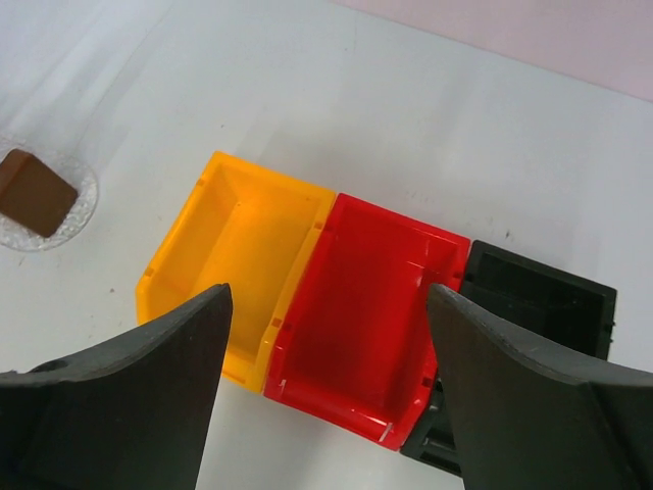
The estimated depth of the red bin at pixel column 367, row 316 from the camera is 39 cm.
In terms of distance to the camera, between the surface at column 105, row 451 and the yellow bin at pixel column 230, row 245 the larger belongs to the yellow bin at pixel column 230, row 245.
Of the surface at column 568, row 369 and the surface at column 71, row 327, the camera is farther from the surface at column 71, row 327.
